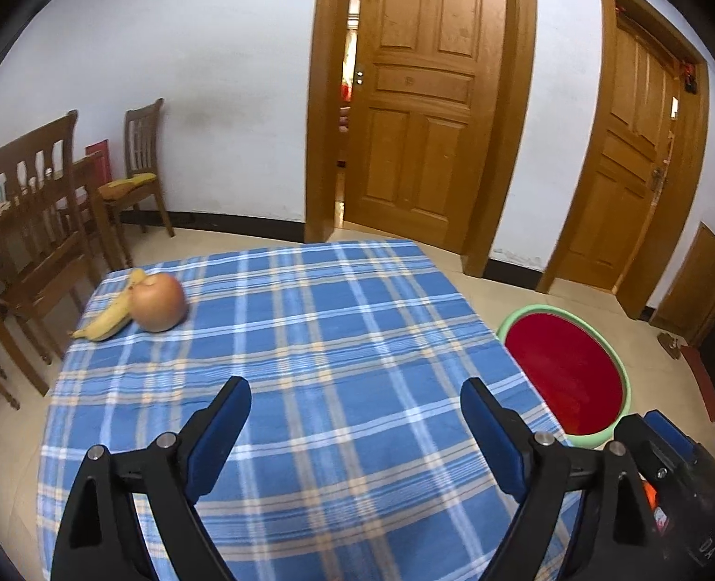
- distance the apple at (158, 301) to the blue plaid tablecloth at (314, 329): 18.2 centimeters
- the apple at (158, 301) observed depth: 26.0 centimeters
- distance from camera to the blue plaid tablecloth at (314, 329): 31.8 centimeters
- the point at (310, 398) vs the point at (518, 216) nearer camera: The point at (310, 398)
- the point at (392, 65) / the point at (414, 331) distance: 152.9 centimeters
- depth reading for the point at (414, 331): 32.8 centimeters
- the point at (437, 240) z distance from camera: 164.6 centimeters
- camera range to the point at (442, 128): 129.3 centimeters
